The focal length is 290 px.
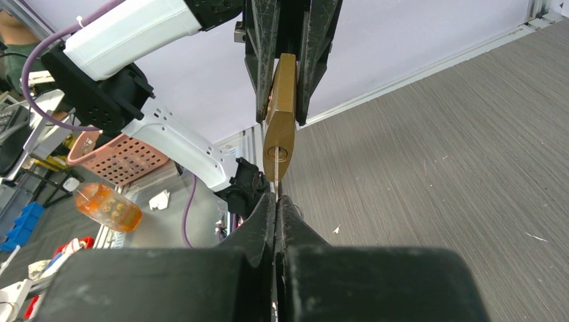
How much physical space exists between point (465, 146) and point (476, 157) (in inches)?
1.18

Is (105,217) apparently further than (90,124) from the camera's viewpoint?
Yes

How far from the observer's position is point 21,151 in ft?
1.569

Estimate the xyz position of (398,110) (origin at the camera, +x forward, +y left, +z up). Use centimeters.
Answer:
(66.7, -27.2, 12.5)

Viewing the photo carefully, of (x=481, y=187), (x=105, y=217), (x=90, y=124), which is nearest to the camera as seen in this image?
(x=90, y=124)

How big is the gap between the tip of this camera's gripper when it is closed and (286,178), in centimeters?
54.1

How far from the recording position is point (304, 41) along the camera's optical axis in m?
0.179

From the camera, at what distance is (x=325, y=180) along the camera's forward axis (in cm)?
63.5

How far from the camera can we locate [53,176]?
326.9 cm

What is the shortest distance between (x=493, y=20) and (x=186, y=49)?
2.481 feet

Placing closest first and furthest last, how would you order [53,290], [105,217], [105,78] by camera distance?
[53,290]
[105,78]
[105,217]

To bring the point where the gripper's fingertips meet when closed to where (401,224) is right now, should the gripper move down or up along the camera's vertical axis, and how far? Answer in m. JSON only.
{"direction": "down", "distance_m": 0.086}

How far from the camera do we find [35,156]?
649 millimetres

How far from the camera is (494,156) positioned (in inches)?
19.80

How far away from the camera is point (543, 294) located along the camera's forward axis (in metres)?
0.367

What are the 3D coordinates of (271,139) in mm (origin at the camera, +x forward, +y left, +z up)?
(164, 5, 14)

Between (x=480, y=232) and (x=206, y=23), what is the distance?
18.86 inches

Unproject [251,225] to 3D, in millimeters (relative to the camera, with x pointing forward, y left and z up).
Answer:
(99, 10, -21)

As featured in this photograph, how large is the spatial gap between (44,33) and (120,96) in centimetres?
39.4

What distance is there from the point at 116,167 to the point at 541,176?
1.036m

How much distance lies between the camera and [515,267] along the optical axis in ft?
1.298

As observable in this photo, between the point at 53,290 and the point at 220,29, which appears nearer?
the point at 53,290

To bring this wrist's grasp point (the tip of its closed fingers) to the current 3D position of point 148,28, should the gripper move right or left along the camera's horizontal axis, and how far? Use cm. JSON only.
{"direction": "left", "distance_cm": 14.1}

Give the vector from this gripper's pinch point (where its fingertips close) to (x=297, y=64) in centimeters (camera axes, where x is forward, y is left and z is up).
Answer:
(3.8, -1.4, 8.3)

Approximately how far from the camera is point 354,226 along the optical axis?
0.537 metres

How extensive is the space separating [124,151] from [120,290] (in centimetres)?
95.8
